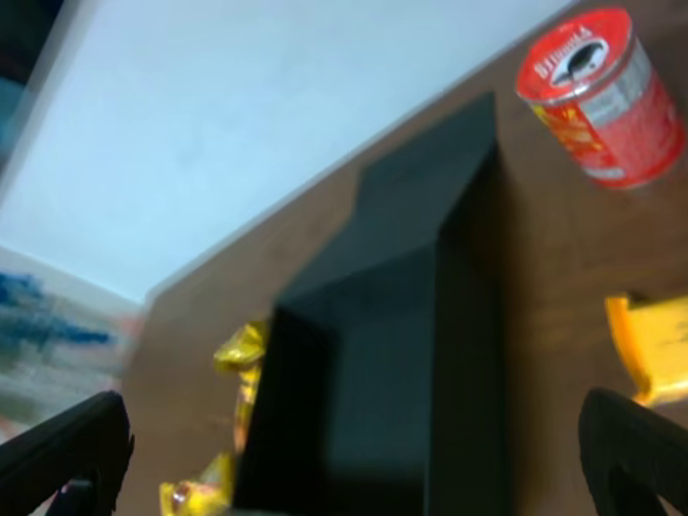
How much depth separates the surface at <480, 149> from the surface at <281, 258>? Answer: The surface at <281, 258> sits 20.2 cm further back.
Say the depth of the surface at <326, 446>. Answer: Approximately 41.6 cm.
Less than 200 cm from the camera: is that where the surface at <83, 271> is? Reply YES or NO. Answer: YES
At what distance from the camera does the surface at <136, 221> appear? Answer: That's 82.1 cm.
Estimate depth: the surface at <326, 32>. Answer: Somewhere near 49.9 cm.
Please compute the straight-line distance between the surface at <83, 271> and the surface at <281, 258>. Answer: Straight line: 59.0 cm.
